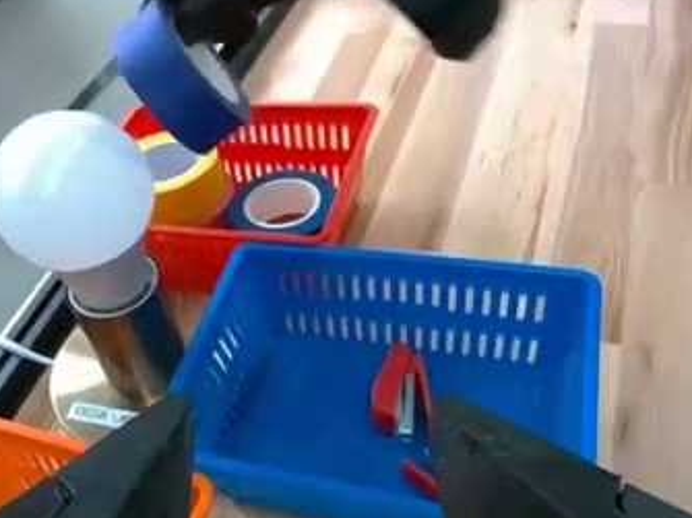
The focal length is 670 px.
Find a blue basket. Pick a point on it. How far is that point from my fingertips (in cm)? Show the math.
Where the fingertips would meet: pixel (317, 439), depth ≈ 11.0 cm
Blue basket: pixel (496, 306), depth ≈ 28.3 cm
Ahead = object depth - fingertip depth = 28.3 - 11.0 = 17.3 cm
Right of the fingertips ≈ 9.2 cm
Down from the fingertips ≈ -2.6 cm
Straight-line distance = √(ahead² + right² + down²) = √(17.3² + 9.2² + (-2.6)²) = 19.8 cm
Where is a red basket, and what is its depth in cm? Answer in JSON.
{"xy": [292, 151], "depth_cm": 39.7}
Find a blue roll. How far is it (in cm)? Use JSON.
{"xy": [281, 205], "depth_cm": 37.3}
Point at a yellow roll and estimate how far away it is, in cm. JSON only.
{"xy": [189, 188], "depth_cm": 36.3}
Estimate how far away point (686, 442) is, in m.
0.27
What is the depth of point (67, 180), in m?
0.22
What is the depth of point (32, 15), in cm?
293.9
